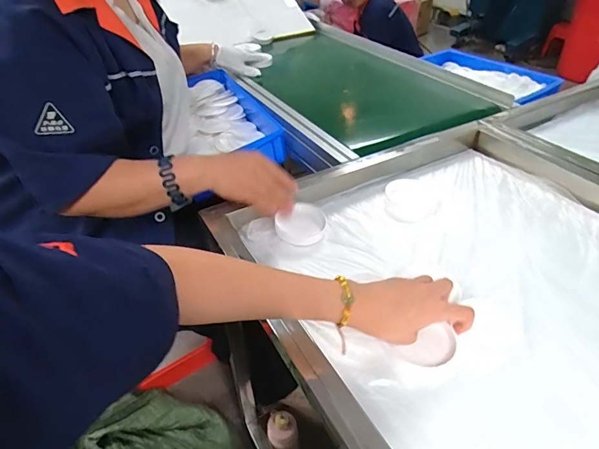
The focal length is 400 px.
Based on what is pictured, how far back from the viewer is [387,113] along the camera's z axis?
5.188ft

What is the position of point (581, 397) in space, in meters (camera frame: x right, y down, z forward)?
(0.298, 0.183, 0.427)

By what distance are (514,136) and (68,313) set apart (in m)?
0.809

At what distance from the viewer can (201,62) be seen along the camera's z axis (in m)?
1.047

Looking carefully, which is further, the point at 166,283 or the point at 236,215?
the point at 236,215

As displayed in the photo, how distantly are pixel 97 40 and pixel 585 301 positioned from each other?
0.748m

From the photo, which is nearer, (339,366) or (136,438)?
(339,366)

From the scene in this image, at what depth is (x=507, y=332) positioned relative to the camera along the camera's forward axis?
0.476 meters

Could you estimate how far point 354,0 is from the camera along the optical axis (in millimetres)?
2025

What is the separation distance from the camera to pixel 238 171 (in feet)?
1.913

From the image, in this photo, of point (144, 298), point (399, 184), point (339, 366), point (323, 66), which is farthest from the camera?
point (323, 66)

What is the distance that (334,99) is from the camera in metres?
1.546

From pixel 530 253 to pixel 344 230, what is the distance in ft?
0.858

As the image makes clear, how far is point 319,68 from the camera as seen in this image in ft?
4.692

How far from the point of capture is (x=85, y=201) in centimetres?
55.7

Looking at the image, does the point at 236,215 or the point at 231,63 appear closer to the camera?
the point at 236,215

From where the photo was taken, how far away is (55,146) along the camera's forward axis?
54.6cm

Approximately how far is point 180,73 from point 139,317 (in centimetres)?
66.2

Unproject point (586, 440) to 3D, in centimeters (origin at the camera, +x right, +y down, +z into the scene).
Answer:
(28.1, 21.2, 39.6)

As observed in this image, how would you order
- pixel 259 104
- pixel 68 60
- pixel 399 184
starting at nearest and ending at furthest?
1. pixel 68 60
2. pixel 399 184
3. pixel 259 104

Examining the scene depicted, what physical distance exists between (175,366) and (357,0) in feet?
6.134

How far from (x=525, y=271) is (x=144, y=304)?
485mm

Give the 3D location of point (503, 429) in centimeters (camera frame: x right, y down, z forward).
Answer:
(20.0, 20.1, 39.5)
